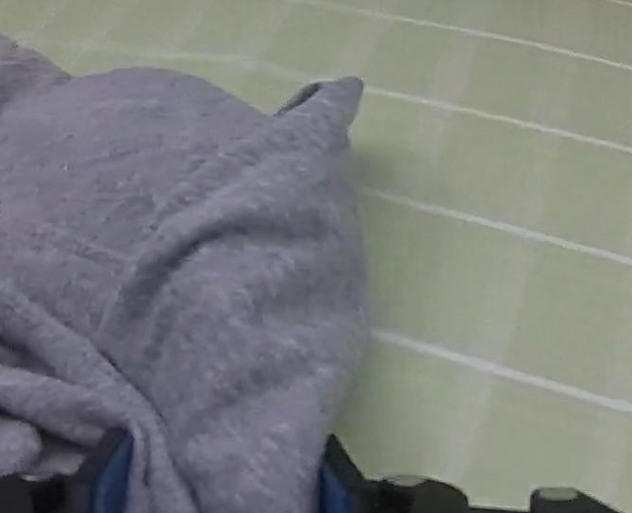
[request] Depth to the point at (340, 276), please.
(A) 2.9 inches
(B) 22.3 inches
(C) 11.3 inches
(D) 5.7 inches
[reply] (D) 5.7 inches
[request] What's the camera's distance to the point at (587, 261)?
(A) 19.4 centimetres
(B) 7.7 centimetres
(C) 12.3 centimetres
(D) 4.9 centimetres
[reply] (A) 19.4 centimetres
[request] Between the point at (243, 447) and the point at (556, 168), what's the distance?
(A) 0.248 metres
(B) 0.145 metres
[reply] (B) 0.145 metres
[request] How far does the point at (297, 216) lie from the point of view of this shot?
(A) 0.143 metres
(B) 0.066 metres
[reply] (A) 0.143 metres
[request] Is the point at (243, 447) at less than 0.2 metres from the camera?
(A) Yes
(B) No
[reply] (A) Yes
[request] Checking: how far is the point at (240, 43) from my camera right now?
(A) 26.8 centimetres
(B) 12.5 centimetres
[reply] (A) 26.8 centimetres
